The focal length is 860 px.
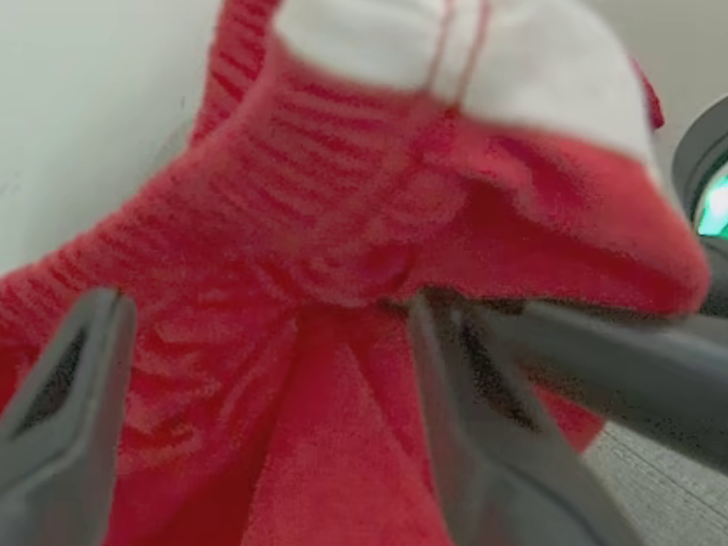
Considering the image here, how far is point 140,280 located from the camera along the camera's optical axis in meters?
0.121

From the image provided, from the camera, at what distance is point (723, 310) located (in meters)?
0.155

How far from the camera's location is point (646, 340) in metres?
0.133

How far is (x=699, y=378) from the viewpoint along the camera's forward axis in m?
0.137

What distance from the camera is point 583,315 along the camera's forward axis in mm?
130

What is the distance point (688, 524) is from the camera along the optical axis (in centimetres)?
44.1

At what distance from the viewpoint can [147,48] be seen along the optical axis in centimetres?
70.5

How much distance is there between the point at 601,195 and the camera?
0.105m

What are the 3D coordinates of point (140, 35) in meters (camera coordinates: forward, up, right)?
(0.693, 0.200, -0.185)

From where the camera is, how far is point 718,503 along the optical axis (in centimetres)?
43.8
